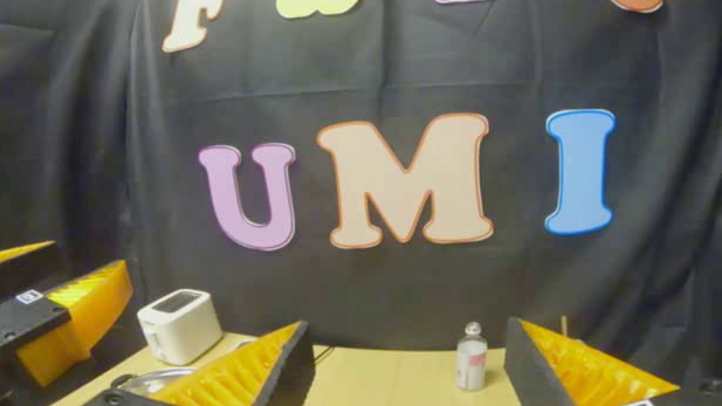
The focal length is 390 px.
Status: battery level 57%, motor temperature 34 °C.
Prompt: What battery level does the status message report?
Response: 57%

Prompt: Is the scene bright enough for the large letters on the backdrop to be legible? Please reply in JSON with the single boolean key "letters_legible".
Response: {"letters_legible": true}

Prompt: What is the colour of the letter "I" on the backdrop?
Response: The letter "I" is blue.

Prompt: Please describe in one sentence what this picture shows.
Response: Yellow-orange gripper fingers extend over a light-coloured table holding a white appliance and a small bottle, in front of a dark cloth backdrop decorated with large colourful letters.

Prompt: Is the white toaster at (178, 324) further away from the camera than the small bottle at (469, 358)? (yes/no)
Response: yes

